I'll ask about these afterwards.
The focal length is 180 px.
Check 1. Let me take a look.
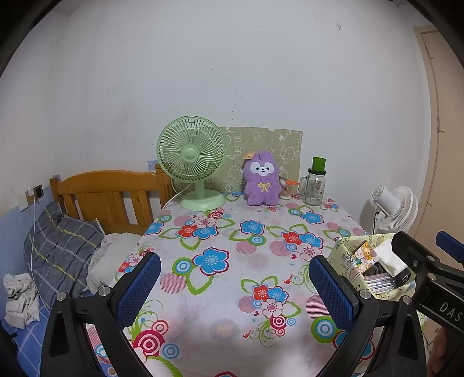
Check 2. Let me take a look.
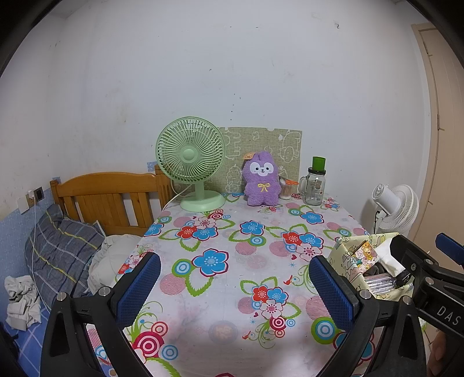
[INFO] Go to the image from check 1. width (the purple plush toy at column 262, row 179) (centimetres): 13.2
